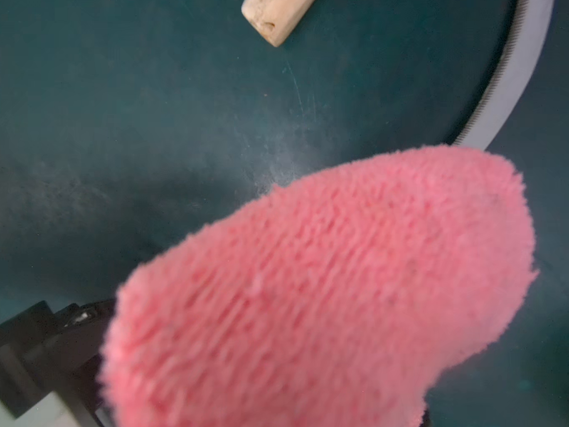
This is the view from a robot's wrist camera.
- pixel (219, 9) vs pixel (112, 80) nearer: pixel (219, 9)
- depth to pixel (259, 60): 155 mm
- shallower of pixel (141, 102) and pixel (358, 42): pixel (358, 42)
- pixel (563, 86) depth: 133 mm
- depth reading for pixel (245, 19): 150 mm
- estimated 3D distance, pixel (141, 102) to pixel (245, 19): 82 mm
